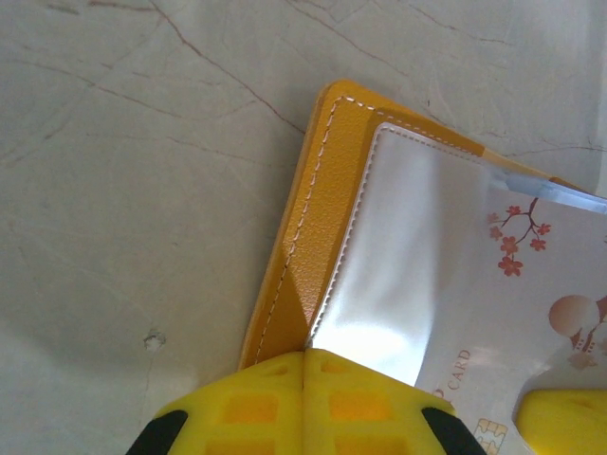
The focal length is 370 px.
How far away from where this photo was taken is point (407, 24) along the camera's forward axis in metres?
0.088

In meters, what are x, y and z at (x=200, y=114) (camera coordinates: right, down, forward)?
(-0.018, -0.021, 0.069)

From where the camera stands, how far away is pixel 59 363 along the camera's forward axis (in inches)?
2.64

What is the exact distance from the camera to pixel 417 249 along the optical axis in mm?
96

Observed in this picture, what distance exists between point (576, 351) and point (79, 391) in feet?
0.452

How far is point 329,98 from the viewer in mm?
71

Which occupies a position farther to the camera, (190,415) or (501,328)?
(501,328)

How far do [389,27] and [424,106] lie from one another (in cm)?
2.2

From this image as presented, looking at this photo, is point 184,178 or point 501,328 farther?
point 501,328

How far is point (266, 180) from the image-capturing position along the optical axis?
0.260 ft

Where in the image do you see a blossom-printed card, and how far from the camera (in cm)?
[531,313], 11.5 cm

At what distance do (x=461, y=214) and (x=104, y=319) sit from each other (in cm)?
8.9

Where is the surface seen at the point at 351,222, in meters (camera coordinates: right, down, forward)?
(0.012, -0.001, 0.083)

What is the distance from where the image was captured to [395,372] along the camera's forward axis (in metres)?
0.106

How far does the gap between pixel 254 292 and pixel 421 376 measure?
62 millimetres

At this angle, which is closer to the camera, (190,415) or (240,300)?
(190,415)

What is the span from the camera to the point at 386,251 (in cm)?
9.1

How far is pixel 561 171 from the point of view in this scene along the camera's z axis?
0.140 meters
